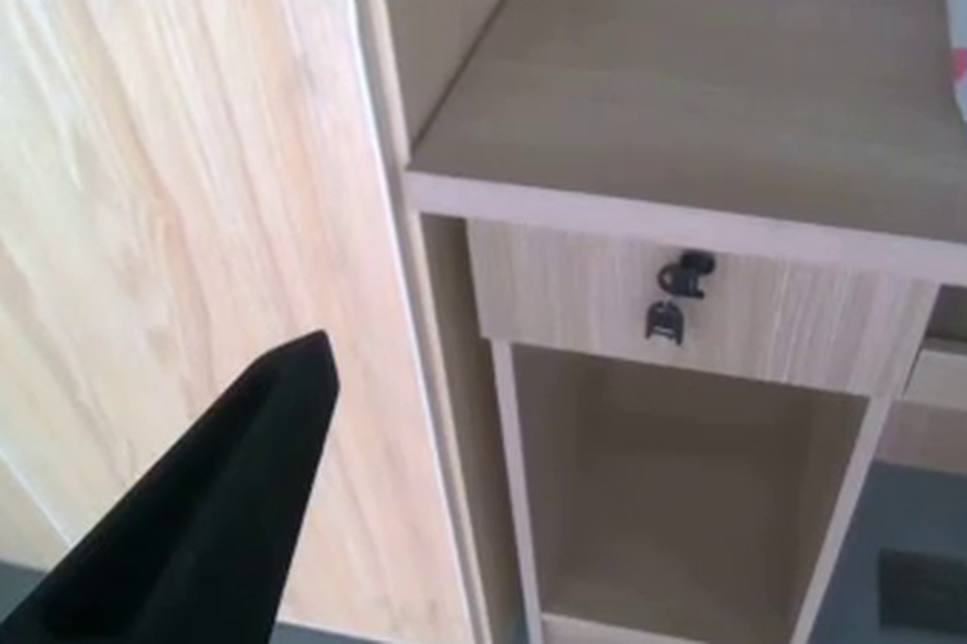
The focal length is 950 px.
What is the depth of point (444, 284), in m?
0.62
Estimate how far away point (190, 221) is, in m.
0.58
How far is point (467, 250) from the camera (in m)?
0.63
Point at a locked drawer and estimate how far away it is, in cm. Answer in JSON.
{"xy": [753, 319], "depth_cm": 57.6}
